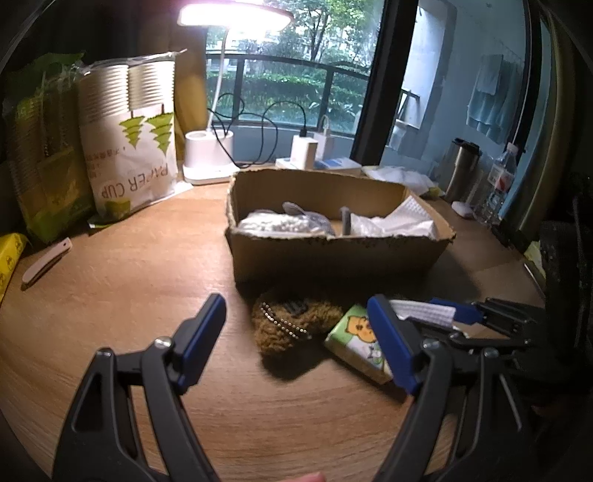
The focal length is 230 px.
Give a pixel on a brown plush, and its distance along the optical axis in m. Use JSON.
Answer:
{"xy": [292, 324], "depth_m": 0.163}

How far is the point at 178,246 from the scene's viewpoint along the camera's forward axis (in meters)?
0.239

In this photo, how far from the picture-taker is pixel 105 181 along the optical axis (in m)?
0.210

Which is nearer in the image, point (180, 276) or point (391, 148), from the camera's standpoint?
point (180, 276)

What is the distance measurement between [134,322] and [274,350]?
12.8 centimetres

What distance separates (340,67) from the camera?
0.475 m

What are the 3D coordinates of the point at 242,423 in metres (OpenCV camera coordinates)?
(-0.036, 0.129, 0.118)

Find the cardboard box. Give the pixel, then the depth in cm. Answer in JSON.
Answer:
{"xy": [333, 255], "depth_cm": 20.0}

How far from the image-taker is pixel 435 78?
1511 millimetres

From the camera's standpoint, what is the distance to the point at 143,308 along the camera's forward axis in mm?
169

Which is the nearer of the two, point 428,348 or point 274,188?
point 428,348

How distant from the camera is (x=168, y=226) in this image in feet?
0.864

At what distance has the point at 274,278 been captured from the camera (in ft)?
0.710

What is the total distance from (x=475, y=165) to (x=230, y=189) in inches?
22.67

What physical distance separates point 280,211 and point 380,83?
474 mm

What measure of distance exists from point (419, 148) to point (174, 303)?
251.5 cm

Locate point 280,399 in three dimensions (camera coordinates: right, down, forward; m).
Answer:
(-0.011, 0.118, 0.137)

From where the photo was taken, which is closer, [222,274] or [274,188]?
[222,274]

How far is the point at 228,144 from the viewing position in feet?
1.253
